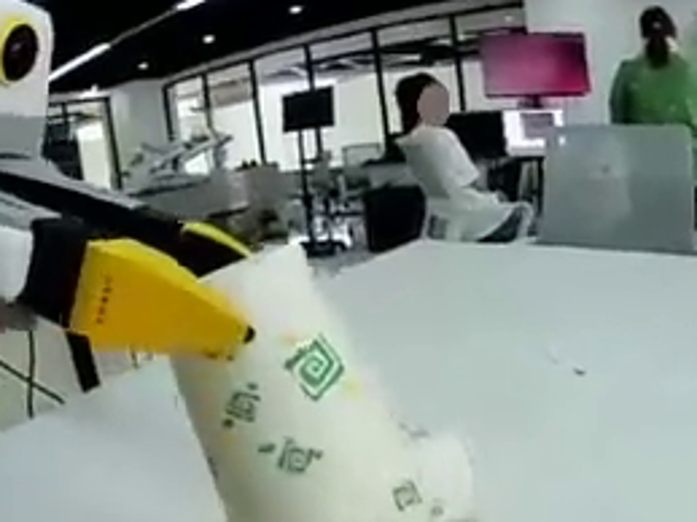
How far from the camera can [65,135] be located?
202.98 inches

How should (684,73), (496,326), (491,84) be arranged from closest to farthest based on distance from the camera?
(496,326), (684,73), (491,84)

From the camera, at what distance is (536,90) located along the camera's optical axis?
2906mm

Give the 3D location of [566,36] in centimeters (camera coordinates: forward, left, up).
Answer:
(280.8, -120.9, 125.7)

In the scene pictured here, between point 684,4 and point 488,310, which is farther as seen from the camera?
point 684,4

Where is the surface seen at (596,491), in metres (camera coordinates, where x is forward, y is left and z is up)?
(0.362, -0.184, -0.163)

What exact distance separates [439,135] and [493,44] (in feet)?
3.404

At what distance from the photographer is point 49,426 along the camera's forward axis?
1.808 feet

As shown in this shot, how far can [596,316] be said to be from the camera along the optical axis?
0.720 m

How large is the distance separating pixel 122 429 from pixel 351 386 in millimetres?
457

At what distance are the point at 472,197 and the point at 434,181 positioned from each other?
167mm

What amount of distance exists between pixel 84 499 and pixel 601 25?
17.235 ft

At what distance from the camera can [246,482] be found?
6.36 inches

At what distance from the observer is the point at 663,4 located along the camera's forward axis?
410.0 cm

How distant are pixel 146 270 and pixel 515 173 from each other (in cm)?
360.0

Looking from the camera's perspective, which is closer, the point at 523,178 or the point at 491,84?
the point at 491,84

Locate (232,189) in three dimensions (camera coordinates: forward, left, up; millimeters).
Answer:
(5234, 1078, 678)

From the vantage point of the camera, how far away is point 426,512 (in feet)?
1.078

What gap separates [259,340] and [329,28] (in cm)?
611.6

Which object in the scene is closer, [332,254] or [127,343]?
[127,343]

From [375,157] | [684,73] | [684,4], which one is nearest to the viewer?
[684,73]

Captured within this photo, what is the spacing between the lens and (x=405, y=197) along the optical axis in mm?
4414

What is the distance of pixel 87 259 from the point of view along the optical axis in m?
0.142
